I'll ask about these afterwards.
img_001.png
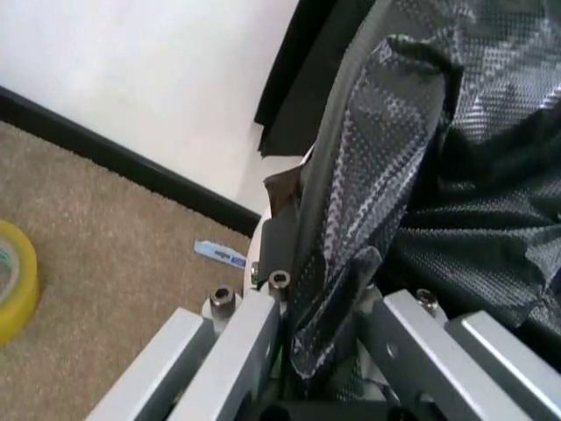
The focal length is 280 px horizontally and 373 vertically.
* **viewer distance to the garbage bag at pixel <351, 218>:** 85 mm
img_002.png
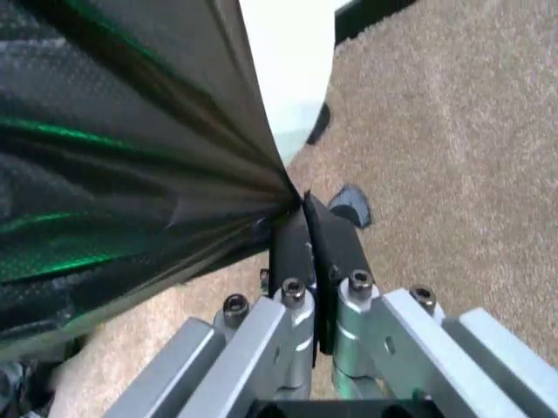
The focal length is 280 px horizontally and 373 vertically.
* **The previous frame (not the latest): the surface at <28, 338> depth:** 346 mm
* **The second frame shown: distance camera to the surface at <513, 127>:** 336 mm
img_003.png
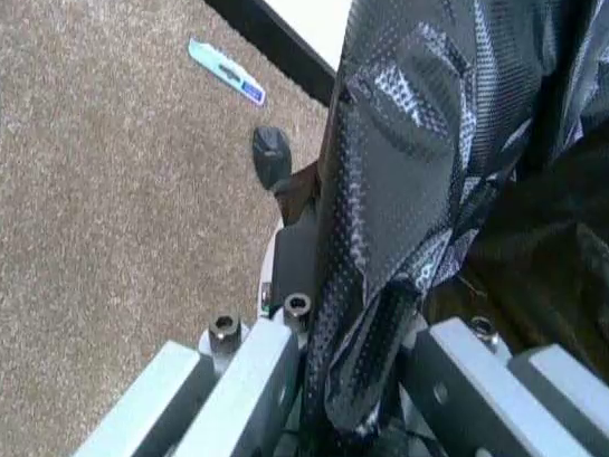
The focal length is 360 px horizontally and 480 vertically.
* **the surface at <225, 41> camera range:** 443 mm
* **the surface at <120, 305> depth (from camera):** 321 mm
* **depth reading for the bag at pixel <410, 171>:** 87 mm
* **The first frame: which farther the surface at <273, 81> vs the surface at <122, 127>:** The surface at <122, 127>
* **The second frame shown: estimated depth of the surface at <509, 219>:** 312 mm
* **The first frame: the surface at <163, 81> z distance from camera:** 408 mm
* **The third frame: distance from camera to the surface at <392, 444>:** 90 mm
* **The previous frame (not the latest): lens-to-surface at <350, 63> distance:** 489 mm
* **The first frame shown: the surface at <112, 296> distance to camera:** 415 mm
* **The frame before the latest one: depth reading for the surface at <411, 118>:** 406 mm
